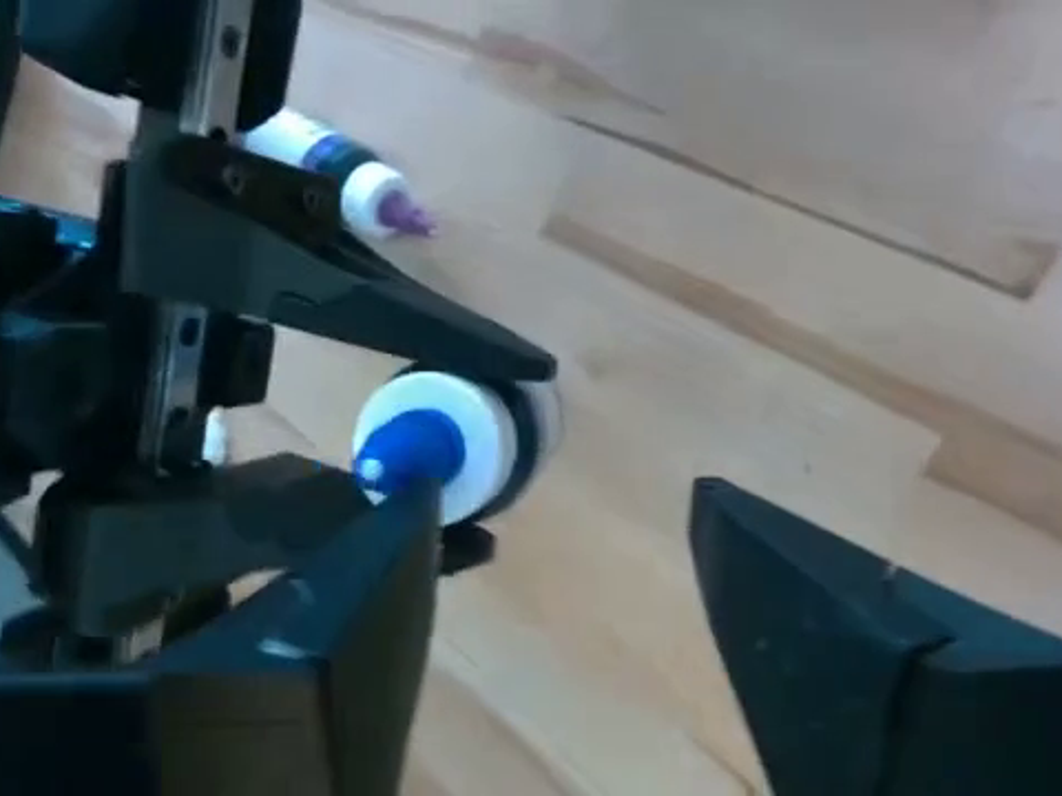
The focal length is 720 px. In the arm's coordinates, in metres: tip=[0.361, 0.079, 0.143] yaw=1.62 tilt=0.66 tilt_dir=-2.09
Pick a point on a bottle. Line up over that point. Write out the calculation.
Bottle: pixel (290, 140)
Spot straight below the gripper: (798, 444)
Error right in the image ≈ -0.192 m
Error up in the image ≈ 0.120 m
Image right, in the arm's axes = (cos(yaw), sin(yaw)) = (cos(1.62), sin(1.62)) = (-0.049, 0.999)
Image up, in the arm's axes = (-sin(yaw), cos(yaw)) = (-0.999, -0.049)
Move = error right * image right + error up * image up = -0.192 * (-0.049, 0.999) + 0.120 * (-0.999, -0.049) = (-0.110, -0.198) m
Goal = tip + move = (0.361, 0.079) + (-0.110, -0.198) = (0.251, -0.119) m
Length of the move = sqrt((-0.110)^2 + (-0.198)^2) = 0.227 m
Lined up already (within 0.02 m)? 0.227 >= 0.02, so no
